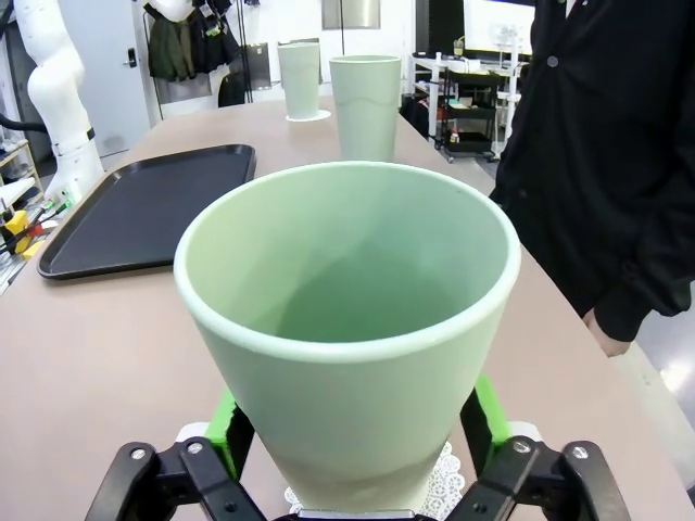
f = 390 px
How far is the cup at 348,327 from where the picture was taken? Measure in millimetres. Answer: 144mm.
Can you tell how far the spot at 629,339 is from the camera? Measure in millimetres. Answer: 435mm.
Does the spot at 631,279 fall at a range of less than 200mm from the camera? Write 1 for yes and 0 for no. Answer: 0
Depth reading at the spot at 71,200? Measure in millimetres. Answer: 764mm.
Can you tell if the spot at 328,143 is closer to the camera than the spot at 642,284? Write 1 for yes and 0 for no. Answer: 0
Is it the spot at 626,270 or the spot at 113,96 that's farther from the camera? Answer: The spot at 113,96.
Please give distance of the spot at 642,284 from the spot at 113,96. Measure in millimetres. Answer: 4520mm.
how far is the spot at 328,143 from the cup at 348,327 in real life
Measure in millimetres. Answer: 546mm.
